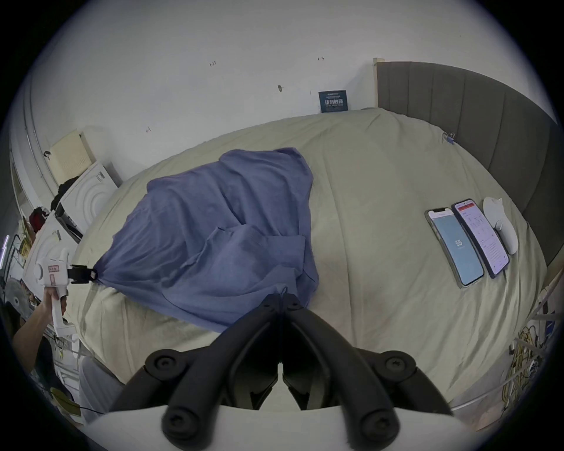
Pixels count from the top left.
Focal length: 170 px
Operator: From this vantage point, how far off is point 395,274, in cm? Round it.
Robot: 18 cm.
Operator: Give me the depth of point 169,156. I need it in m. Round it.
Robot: 1.00 m.
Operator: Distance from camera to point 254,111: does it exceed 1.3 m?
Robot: No.
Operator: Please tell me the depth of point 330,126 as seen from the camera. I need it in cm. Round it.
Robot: 53 cm.
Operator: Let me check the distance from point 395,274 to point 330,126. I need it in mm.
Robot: 560 mm.
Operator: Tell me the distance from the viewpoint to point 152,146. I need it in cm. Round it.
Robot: 93 cm.
